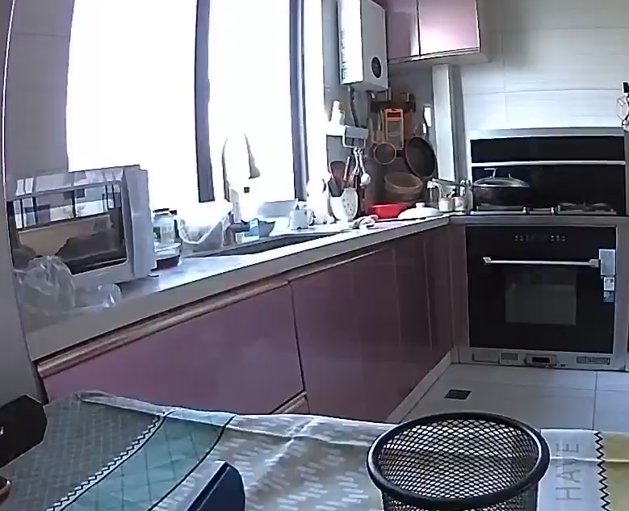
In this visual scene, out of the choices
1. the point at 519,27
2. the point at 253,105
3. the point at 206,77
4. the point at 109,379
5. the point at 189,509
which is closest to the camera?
the point at 189,509

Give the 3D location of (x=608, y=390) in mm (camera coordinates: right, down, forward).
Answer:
(1317, 597, 1898)

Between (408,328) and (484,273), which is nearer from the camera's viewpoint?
(408,328)

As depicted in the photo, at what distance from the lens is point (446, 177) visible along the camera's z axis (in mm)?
2905

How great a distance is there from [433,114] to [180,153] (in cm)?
167.5

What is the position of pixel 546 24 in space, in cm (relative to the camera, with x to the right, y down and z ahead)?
(127.2, -144.2, 251.4)

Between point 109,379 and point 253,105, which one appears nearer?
point 109,379

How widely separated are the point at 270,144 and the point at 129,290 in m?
1.575

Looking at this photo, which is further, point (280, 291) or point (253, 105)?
point (253, 105)

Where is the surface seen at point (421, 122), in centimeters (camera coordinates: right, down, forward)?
(62.8, -84.1, 297.9)

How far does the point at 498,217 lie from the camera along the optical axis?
90.61 inches

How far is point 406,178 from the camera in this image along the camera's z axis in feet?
9.559

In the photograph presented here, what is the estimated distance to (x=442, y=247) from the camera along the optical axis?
2449 mm

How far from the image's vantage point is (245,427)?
45.9 centimetres

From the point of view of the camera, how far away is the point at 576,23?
2.418 m

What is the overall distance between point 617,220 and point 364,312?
1.311 m

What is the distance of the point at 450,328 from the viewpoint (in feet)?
8.284

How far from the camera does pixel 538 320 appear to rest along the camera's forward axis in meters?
2.272

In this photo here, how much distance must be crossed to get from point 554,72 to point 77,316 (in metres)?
2.760

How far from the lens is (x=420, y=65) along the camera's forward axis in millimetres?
2878

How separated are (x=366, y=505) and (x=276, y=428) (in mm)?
142

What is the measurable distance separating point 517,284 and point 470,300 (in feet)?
0.855

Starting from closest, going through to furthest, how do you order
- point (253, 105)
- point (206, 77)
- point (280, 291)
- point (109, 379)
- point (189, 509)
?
point (189, 509)
point (109, 379)
point (280, 291)
point (206, 77)
point (253, 105)
